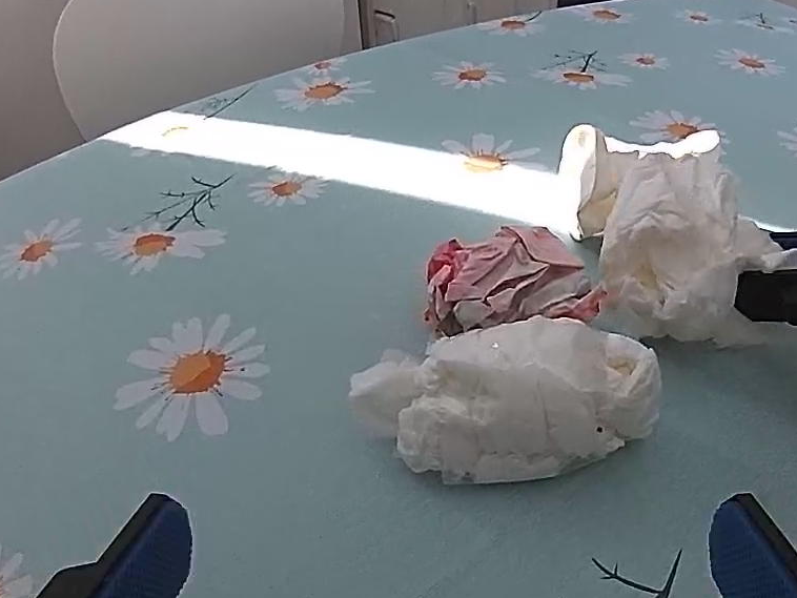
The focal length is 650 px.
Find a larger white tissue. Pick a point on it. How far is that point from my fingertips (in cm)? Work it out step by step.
Where the fingertips would meet: at (445, 489), depth: about 13.1 cm
Larger white tissue: at (539, 396), depth: about 16.8 cm
Ahead = object depth - fingertip depth = 16.8 - 13.1 = 3.7 cm
Right of the fingertips: about 2.5 cm
Down from the fingertips: about -1.5 cm
Distance = sqrt(ahead^2 + right^2 + down^2) = sqrt(3.7^2 + 2.5^2 + (-1.5)^2) = 4.7 cm
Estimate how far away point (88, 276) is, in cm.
27.4
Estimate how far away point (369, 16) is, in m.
1.24
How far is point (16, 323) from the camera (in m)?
0.25
